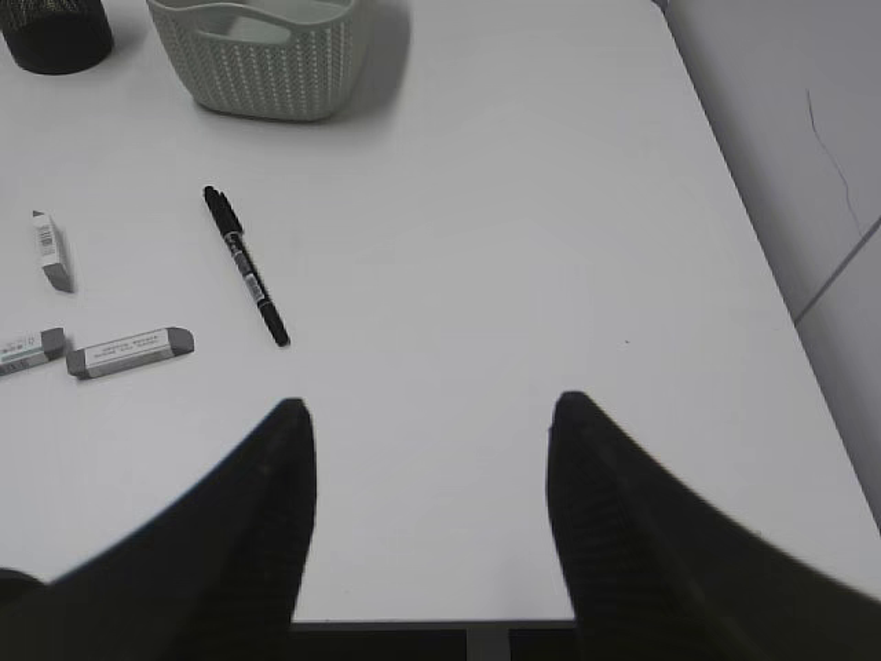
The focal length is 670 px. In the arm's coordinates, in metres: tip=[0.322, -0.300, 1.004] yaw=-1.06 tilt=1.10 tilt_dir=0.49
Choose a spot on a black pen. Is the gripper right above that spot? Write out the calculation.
Black pen: at (247, 263)
Spot straight below the gripper: below the image
Offset right in the image: about -0.104 m
Offset up in the image: about 0.229 m
Image right, in the arm's axes = (cos(yaw), sin(yaw)) = (cos(-1.06), sin(-1.06)) = (0.489, -0.872)
Image up, in the arm's axes = (-sin(yaw), cos(yaw)) = (0.872, 0.489)
Move = offset right * image right + offset up * image up = -0.104 * (0.489, -0.872) + 0.229 * (0.872, 0.489) = (0.149, 0.203) m
Goal = tip + move = (0.322, -0.300) + (0.149, 0.203) = (0.471, -0.097) m
Distance to move = sqrt(0.149^2 + 0.203^2) = 0.252 m
Lined up (within 0.02 m)? 0.252 >= 0.02, so no
